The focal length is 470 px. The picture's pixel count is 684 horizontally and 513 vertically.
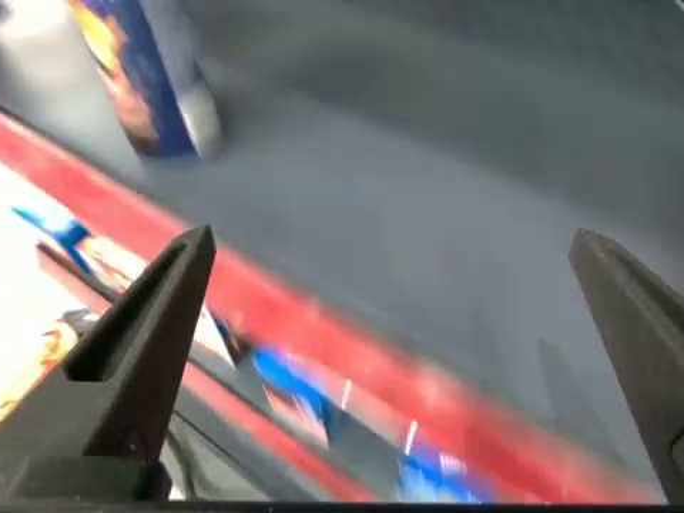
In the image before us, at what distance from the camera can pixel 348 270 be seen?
0.278 meters

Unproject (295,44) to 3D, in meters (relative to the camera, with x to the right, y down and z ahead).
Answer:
(-0.043, -0.199, 0.440)

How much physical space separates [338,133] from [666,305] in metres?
0.293

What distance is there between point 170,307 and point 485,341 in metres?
0.188

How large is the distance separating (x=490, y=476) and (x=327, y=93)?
12.05 inches

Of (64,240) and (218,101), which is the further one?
(64,240)

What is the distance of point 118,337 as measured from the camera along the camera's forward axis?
3.54 inches

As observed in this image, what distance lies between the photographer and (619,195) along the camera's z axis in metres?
0.301

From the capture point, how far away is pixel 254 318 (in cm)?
29.4

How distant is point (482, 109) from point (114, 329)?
342mm

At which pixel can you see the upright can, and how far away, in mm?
(143, 71), 283 mm

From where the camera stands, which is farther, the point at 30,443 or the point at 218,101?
the point at 218,101

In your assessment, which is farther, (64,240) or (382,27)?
(64,240)

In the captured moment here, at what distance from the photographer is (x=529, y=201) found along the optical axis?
0.992 ft

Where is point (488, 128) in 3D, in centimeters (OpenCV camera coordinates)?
(11.2, -9.7, 35.0)

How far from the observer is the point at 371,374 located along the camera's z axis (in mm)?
256

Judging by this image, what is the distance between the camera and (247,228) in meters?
0.302

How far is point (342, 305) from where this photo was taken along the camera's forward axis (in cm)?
26.4
